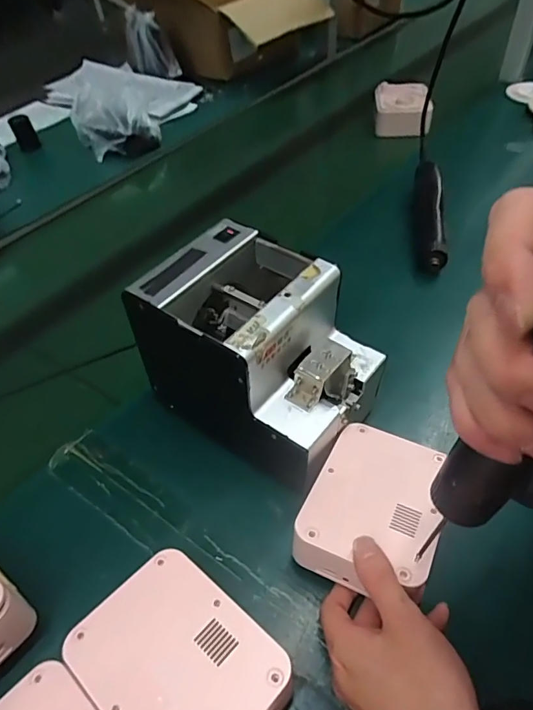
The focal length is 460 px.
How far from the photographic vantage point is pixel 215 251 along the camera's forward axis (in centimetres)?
39.9

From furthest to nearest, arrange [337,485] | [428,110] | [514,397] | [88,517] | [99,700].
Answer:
[428,110], [88,517], [337,485], [99,700], [514,397]

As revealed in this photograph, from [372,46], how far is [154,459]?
3.983 ft

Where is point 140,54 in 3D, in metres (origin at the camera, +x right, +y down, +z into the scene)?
(-0.276, -0.645, 1.136)

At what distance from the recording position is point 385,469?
14.42 inches

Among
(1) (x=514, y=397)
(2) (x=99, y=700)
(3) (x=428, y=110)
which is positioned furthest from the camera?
(3) (x=428, y=110)

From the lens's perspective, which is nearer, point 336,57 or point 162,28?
point 162,28

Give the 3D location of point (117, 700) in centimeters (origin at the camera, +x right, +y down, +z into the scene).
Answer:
(-9.0, 20.8, 25.2)

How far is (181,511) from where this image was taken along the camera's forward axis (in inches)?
15.48

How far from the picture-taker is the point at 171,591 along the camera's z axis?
0.300 m

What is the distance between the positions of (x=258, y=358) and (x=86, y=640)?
0.219 metres

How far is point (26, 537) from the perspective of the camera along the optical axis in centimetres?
38.6

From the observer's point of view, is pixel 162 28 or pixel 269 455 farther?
pixel 162 28

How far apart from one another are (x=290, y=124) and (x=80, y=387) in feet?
2.688

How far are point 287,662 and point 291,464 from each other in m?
0.173

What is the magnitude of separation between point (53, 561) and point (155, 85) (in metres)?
1.039

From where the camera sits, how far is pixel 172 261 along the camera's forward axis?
0.393 metres

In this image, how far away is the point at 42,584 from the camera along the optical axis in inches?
14.02

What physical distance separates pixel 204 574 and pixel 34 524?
0.183 m

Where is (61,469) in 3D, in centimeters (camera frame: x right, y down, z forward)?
(-19.4, 11.0, 42.9)

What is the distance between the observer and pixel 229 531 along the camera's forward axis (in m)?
0.379

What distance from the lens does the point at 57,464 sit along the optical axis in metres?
0.433

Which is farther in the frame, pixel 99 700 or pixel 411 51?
pixel 411 51
